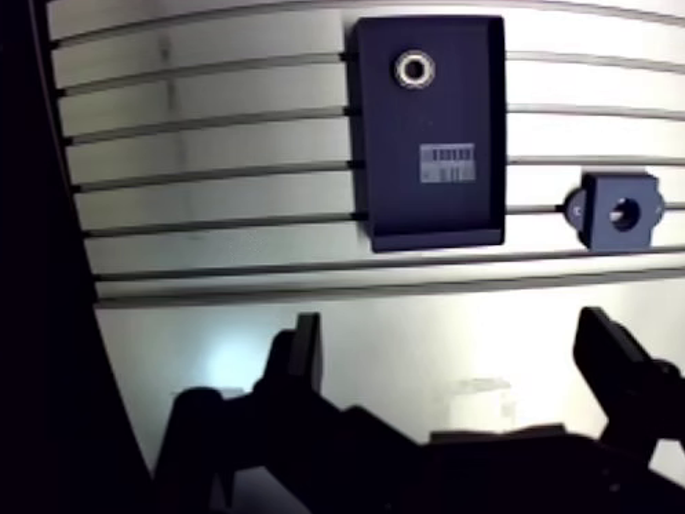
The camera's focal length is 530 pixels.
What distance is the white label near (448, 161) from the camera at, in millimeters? Roughly 473 mm from the viewpoint.
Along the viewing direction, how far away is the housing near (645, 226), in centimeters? That's 47.4 cm.
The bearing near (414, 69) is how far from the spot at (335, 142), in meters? Close to 0.097 m.
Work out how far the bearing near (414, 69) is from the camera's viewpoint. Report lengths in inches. Roughly 17.3 in.
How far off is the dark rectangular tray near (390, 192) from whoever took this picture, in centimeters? I'd estimate 48.3 cm.
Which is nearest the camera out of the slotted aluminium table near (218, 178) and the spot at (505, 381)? Going with the slotted aluminium table near (218, 178).
